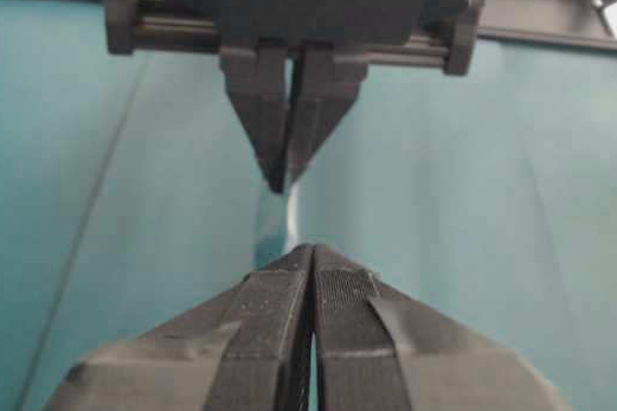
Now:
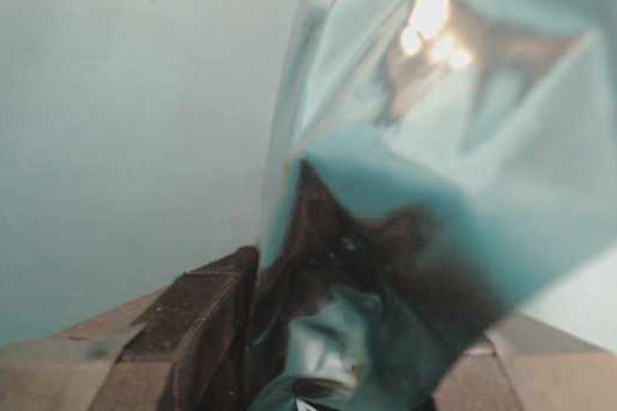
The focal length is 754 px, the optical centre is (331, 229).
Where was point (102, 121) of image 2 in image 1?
[197, 262]
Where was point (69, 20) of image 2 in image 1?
[178, 222]
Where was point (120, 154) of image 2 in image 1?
[205, 274]
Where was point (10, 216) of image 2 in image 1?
[167, 298]
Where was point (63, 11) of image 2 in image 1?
[175, 218]
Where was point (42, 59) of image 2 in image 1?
[170, 239]
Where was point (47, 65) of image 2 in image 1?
[173, 241]
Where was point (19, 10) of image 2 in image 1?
[157, 219]
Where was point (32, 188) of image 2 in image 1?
[174, 288]
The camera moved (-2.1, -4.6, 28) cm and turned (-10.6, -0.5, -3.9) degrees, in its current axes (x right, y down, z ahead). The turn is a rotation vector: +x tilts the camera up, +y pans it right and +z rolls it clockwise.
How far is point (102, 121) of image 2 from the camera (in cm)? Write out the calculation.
Match in image 1: (197, 262)
Lens distortion: small
Corrected for the turn = (197, 262) rotated by (10.6, 0.5, 3.9) degrees = (205, 113)
Parallax in x = 205 - 102 = 103 px
Pixels from centre = 205 - 331 = -126 px
Depth = (focal length * move right - pixels from centre * move ahead) / parallax = (754 * (-2.1) - (-126) * 28) / 103 = (-1583.4 - (-3528)) / 103 = 1944.6 / 103 = 18.9 cm
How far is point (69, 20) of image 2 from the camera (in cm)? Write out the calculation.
Match in image 1: (178, 222)
Lens distortion: small
Corrected for the turn = (178, 222) rotated by (10.6, 0.5, 3.9) degrees = (187, 70)
Parallax in x = 187 - 69 = 118 px
Pixels from centre = 187 - 331 = -144 px
Depth = (focal length * move right - pixels from centre * move ahead) / parallax = (754 * (-2.1) - (-144) * 28) / 118 = (-1583.4 - (-4032)) / 118 = 2448.6 / 118 = 20.8 cm
